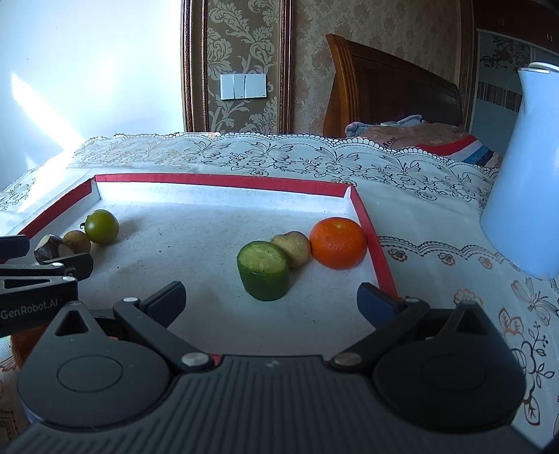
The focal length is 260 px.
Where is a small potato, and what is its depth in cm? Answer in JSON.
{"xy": [291, 248], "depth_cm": 17.8}
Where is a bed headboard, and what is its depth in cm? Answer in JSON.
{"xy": [391, 87], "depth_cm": 112.6}
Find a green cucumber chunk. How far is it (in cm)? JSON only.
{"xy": [263, 275], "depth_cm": 15.4}
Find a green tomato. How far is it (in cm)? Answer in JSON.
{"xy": [101, 226], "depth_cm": 20.0}
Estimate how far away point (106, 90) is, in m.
0.62
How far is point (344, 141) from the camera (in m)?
0.47
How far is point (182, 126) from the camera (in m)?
0.77
